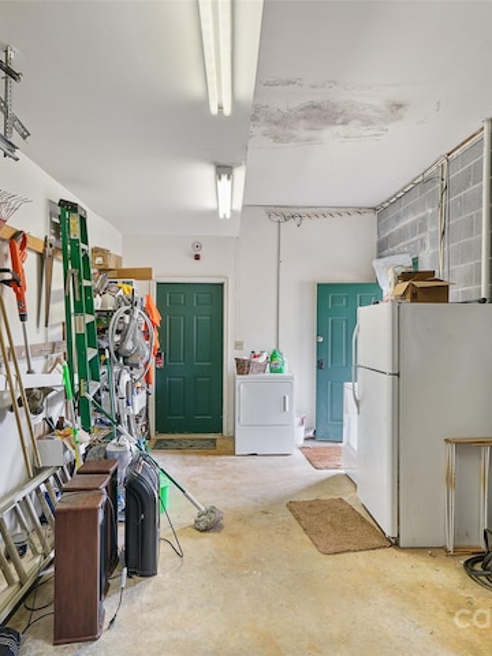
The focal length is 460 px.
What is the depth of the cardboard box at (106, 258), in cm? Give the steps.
Endpoints: (91, 258), (122, 258)
Physical span ≈ 30.4 cm
Span in pixels = 122 - 91 = 31 px
Depth = focal length · physical span / span in pixels = 460 · 30.4 / 31 = 451.1 cm
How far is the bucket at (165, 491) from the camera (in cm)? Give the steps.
Endpoints: (163, 473), (163, 511)
Physical span ≈ 28.8 cm
Span in pixels = 511 - 473 = 38 px
Depth = focal length · physical span / span in pixels = 460 · 28.8 / 38 = 348.6 cm
